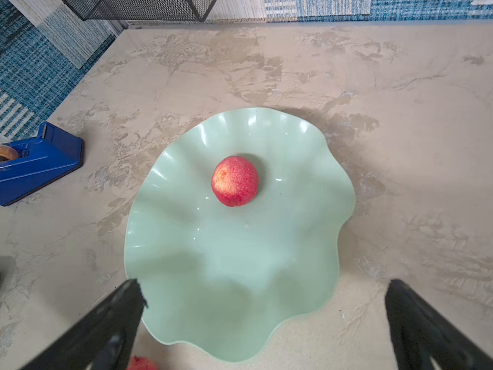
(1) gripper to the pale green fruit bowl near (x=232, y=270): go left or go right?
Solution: Left.
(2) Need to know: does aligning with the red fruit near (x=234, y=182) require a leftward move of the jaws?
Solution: Yes.
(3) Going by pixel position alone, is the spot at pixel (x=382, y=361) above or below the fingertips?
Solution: Below.
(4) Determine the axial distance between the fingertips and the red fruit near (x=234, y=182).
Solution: Approx. 17.0 cm.
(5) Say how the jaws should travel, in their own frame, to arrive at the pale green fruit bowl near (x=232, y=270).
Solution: 3.1 cm to the left; 13.5 cm down; 12.5 cm forward.
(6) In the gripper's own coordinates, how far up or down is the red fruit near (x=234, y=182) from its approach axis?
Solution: 6.0 cm down.
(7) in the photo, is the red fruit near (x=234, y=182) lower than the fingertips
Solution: No.
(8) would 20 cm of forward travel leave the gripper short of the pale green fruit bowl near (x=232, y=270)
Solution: No.
